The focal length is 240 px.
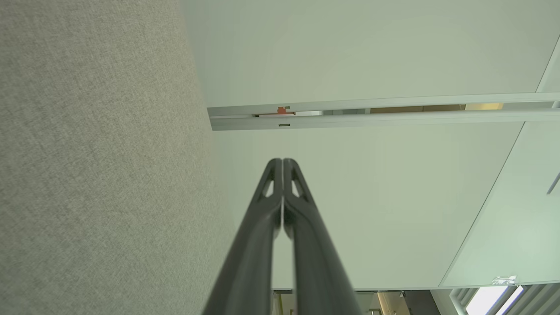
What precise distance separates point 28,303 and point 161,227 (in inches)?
4.99

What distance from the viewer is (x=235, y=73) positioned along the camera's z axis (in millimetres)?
685

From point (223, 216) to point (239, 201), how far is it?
0.471 meters

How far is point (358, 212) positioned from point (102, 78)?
36.85 inches

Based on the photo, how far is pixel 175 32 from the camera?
0.302 meters

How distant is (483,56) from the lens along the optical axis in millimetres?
648

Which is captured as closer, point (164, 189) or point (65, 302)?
point (65, 302)

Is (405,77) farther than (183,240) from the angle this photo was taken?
Yes

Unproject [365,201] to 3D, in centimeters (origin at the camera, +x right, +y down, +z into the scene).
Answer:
(32.3, 16.3, 92.1)

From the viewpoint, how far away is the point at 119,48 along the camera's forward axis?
0.648 feet

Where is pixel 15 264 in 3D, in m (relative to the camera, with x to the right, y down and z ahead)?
(-0.143, 0.058, 0.120)

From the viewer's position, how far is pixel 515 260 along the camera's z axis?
3.467 ft

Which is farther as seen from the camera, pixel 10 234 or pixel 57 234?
pixel 57 234

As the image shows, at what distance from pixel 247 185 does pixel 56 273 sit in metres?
0.748

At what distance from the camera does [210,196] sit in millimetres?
404

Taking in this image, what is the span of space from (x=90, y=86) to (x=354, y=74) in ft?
2.126

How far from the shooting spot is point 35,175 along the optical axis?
13.0 cm

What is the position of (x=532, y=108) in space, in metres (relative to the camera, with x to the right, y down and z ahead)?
(0.781, -0.153, 0.722)

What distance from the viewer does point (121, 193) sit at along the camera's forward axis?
0.646 ft

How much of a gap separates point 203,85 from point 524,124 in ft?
3.334

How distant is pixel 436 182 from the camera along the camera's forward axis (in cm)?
86.8

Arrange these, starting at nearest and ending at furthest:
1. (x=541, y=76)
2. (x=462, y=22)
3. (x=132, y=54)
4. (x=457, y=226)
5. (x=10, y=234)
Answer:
(x=10, y=234)
(x=132, y=54)
(x=462, y=22)
(x=541, y=76)
(x=457, y=226)

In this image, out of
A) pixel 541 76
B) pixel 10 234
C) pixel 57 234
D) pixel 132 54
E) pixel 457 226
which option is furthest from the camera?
pixel 457 226
